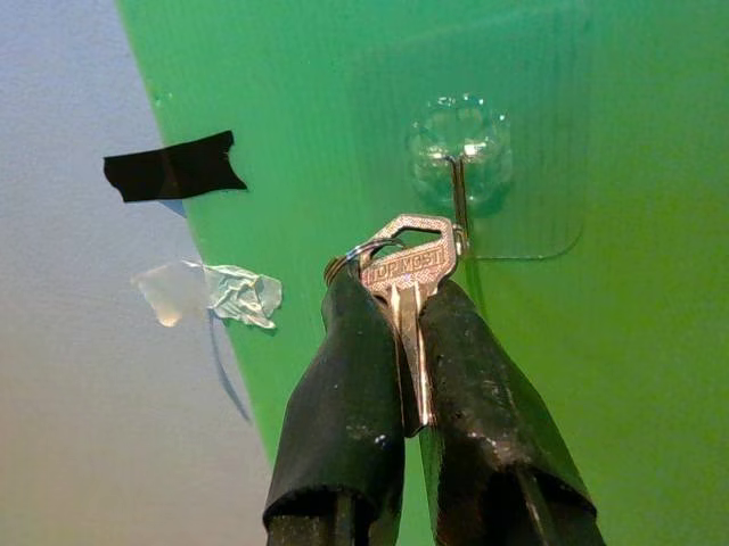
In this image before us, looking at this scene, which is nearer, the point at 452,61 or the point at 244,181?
the point at 452,61

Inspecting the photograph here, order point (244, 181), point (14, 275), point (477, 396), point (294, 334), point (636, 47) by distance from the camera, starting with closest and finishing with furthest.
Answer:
point (477, 396)
point (636, 47)
point (244, 181)
point (294, 334)
point (14, 275)

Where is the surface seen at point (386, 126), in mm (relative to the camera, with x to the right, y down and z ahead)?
(6, -39, 129)

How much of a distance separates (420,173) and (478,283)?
0.037 m

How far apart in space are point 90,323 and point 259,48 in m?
0.186

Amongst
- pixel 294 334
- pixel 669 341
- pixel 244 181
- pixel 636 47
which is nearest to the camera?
pixel 636 47

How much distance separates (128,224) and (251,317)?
0.067 meters

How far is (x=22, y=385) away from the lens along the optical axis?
1.031ft

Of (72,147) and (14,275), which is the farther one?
(14,275)

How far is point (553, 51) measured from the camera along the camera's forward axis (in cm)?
10.8

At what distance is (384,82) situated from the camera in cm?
12.5

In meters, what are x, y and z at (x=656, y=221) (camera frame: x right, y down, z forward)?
(0.073, -0.011, 0.114)

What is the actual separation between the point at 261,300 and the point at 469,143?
10.0 centimetres

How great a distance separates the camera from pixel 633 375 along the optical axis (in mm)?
134

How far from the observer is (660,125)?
10.6 centimetres

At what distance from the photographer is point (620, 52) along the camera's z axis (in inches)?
4.05

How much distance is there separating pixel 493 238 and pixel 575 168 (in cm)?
2.7

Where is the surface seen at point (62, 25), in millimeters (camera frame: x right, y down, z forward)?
(-108, -86, 163)

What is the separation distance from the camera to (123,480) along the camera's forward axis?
1.021ft

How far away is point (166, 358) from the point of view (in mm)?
229

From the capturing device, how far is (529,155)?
119mm

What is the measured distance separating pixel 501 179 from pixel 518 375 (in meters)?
0.070
